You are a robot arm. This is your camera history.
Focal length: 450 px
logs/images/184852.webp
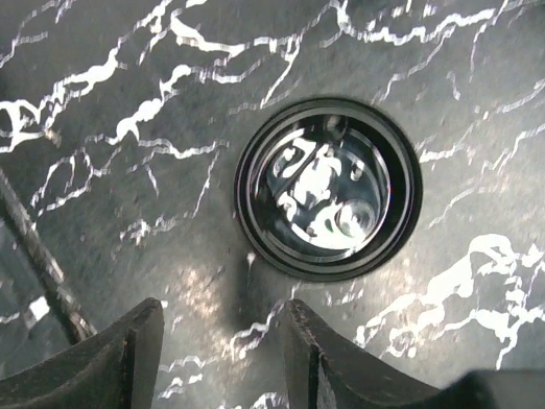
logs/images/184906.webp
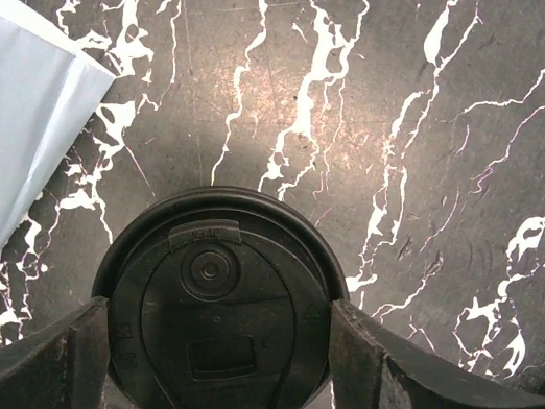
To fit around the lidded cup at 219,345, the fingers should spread 8.2 centimetres.
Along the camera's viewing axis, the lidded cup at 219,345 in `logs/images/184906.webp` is 14.5 centimetres out.
